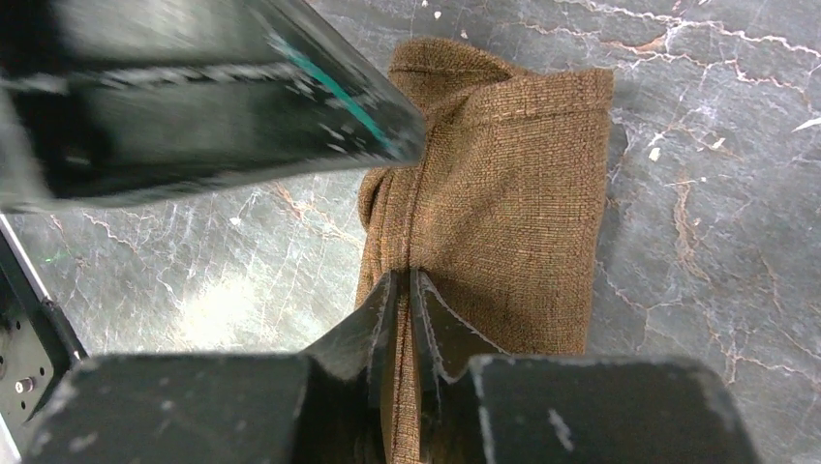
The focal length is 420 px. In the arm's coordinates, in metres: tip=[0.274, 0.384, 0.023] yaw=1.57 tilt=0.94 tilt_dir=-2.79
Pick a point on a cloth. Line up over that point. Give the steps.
Cloth: pixel (483, 217)
Spot straight below the gripper: (405, 280)
Gap right in the picture ≈ 0.029 m
Gap up in the picture ≈ 0.023 m
Picture right, in the arm's axes = (cos(yaw), sin(yaw)) = (cos(1.57), sin(1.57)) = (0.001, 1.000)
Picture up, in the arm's axes = (-sin(yaw), cos(yaw)) = (-1.000, 0.001)
Move = gap right × picture right + gap up × picture up = 0.029 × (0.001, 1.000) + 0.023 × (-1.000, 0.001) = (-0.023, 0.029) m
Target = tip + move = (0.274, 0.384) + (-0.023, 0.029) = (0.251, 0.413) m
Length of the move = √((-0.023)² + 0.029²) = 0.037 m
Lined up to begin with (within 0.02 m)? 0.037 ≥ 0.02, so no
